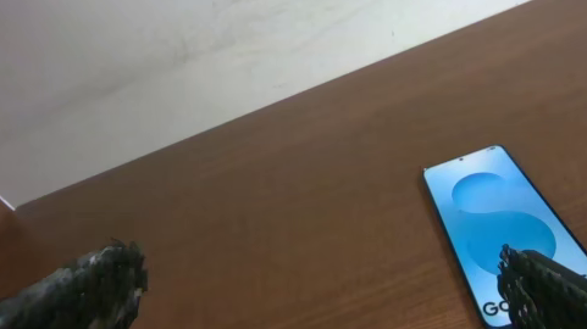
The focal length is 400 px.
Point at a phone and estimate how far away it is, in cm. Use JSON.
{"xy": [496, 212], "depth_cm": 29.5}
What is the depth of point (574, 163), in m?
0.32
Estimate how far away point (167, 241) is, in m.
0.43
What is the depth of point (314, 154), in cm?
47.1
